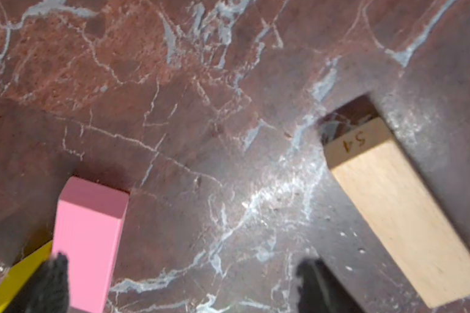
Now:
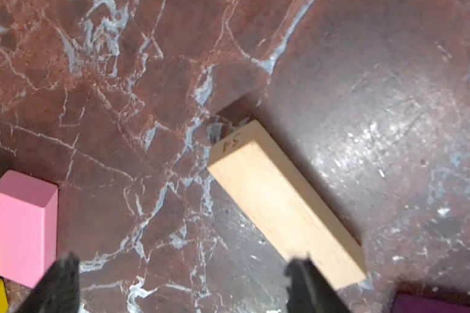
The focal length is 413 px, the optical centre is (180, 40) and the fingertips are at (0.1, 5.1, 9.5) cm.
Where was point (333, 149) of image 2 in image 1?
[460, 148]
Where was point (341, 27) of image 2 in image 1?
out of view
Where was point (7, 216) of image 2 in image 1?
[72, 230]
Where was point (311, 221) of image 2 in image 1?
[440, 227]
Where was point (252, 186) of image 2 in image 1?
[379, 189]
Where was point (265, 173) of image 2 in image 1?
[396, 175]
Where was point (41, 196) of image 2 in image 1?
[117, 206]
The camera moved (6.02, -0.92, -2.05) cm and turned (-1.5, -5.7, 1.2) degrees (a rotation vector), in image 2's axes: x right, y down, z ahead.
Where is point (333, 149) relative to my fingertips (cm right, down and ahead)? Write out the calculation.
Match in image 1: (460, 148)
Lens distortion: small
With the camera's turn undone = (460, 148) rotated by (1.5, 5.7, -1.2) degrees = (525, 138)
Shift in x = 525 - 333 = 192 px
Pixels from centre = 525 - 180 = 345 px
Depth = (focal length · move right - pixels from centre · move ahead) / shift = (413 · 6.02 - 345 · (-2.05)) / 192 = (2486.26 - (-707.25)) / 192 = 3193.51 / 192 = 16.6 cm
Right of the camera ≈ 6.2 cm
Down from the camera ≈ 4.1 cm
Offset = (right, down, depth) - fingertips = (6.2, 4.1, 16.6) - (0.1, 5.1, 9.5) = (6.1, -1.0, 7.1) cm
Would the fingertips close on that exact spot? no
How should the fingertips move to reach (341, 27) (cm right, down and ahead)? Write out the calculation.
Match in image 1: out of view, so can't triangulate
Depth by eye ≈ 14.7 cm
Right of the camera = (x - centre x) · depth / focal length = (341 - 180) · 14.7 / 413 = 5.7 cm
Down from the camera = (y - centre y) · depth / focal length = (27 - 40) · 14.7 / 413 = -0.5 cm
Offset = (right, down, depth) - fingertips = (5.7, -0.5, 14.7) - (0.1, 5.1, 9.5) = (5.6, -5.6, 5.2) cm
Would the fingertips close on that exact spot? no
